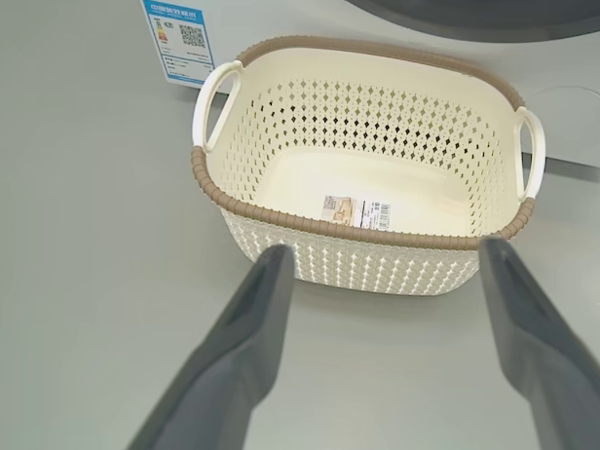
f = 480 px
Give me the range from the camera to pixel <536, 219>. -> 50.3 centimeters.
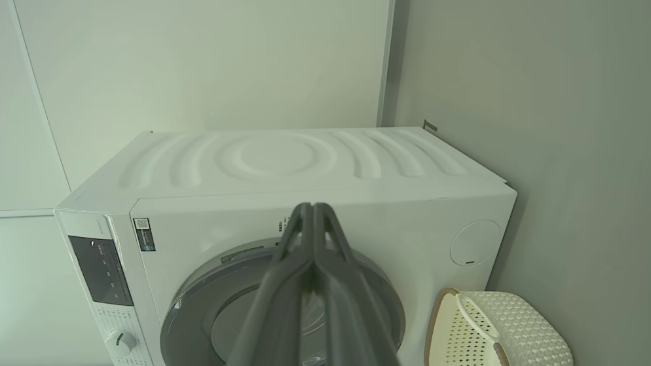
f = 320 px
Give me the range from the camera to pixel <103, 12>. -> 79.8 centimeters.
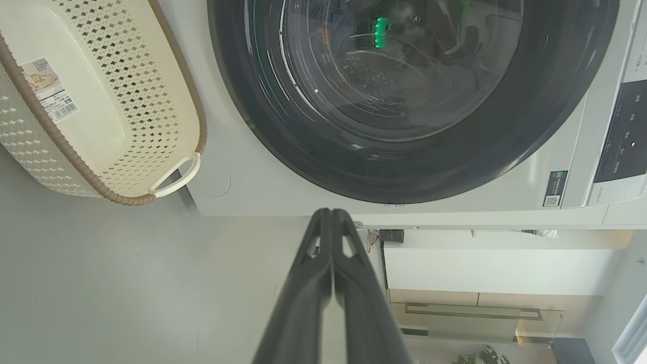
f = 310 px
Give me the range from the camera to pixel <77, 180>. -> 30.9 centimeters.
